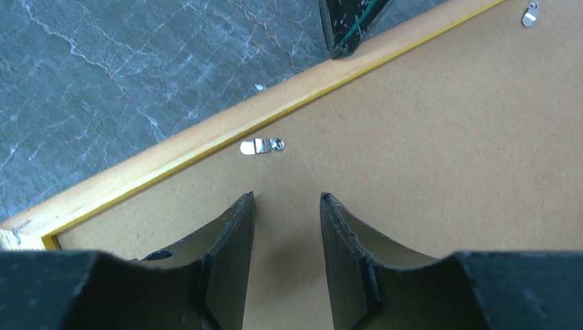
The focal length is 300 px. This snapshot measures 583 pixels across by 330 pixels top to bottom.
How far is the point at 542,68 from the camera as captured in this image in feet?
0.665

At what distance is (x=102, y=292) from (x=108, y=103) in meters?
0.163

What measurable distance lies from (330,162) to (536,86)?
0.512 ft

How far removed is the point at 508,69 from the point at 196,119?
206 millimetres

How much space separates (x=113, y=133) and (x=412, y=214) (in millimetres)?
174

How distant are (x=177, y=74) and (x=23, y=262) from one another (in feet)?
0.526

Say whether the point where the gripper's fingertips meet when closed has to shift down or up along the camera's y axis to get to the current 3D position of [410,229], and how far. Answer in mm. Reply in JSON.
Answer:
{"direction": "down", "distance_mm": 19}

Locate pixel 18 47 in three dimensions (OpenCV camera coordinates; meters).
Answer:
(-0.152, -0.066, 0.165)

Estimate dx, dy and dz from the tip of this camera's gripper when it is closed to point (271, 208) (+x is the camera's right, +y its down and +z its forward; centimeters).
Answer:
(-0.8, 0.6, 0.9)

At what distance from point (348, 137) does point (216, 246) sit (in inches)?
4.43

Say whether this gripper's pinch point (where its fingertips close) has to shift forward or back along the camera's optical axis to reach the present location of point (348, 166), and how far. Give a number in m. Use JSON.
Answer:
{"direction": "forward", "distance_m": 0.019}

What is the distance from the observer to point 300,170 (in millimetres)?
164

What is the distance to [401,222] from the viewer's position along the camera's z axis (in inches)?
6.60

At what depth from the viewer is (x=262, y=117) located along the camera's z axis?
0.519ft

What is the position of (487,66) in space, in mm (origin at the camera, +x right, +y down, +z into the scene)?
(131, -66, 195)

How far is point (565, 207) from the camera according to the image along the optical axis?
189 millimetres

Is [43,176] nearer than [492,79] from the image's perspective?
Yes

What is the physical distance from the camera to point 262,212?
0.517ft

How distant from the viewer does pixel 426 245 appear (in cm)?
16.8

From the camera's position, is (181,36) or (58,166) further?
(181,36)

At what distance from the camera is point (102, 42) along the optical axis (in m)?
0.172

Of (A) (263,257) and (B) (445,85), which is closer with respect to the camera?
(A) (263,257)

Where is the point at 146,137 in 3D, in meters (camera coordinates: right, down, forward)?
(-0.080, -0.016, 0.166)

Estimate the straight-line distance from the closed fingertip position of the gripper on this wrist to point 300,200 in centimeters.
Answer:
1.4

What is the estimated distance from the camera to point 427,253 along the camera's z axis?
6.57 inches
